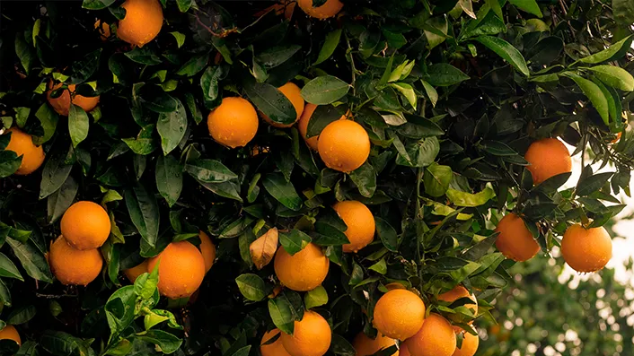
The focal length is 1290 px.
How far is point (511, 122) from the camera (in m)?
1.88
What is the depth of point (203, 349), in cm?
188.0
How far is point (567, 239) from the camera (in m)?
1.91
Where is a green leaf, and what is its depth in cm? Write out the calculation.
Pixel: (506, 52)
Opposite edges: (482, 36), (529, 70)
Size in the image = sqrt((529 - 482)^2 + (70 - 36)^2) = 58 px
Physical size: about 7.8 cm
Distance = focal length * physical size / size in the image = 1290 * 7.8 / 58 = 173.5 cm
